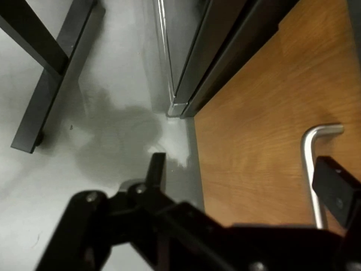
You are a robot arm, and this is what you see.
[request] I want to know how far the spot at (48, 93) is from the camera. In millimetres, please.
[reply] 900 millimetres.
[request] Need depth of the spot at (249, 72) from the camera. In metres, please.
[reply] 0.388 metres.
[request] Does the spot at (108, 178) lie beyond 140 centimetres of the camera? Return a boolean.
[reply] False
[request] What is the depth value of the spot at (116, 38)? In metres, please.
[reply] 1.020 metres.
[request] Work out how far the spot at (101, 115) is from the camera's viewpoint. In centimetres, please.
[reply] 99.5 centimetres.
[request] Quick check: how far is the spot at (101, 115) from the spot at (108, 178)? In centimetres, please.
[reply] 22.7 centimetres.
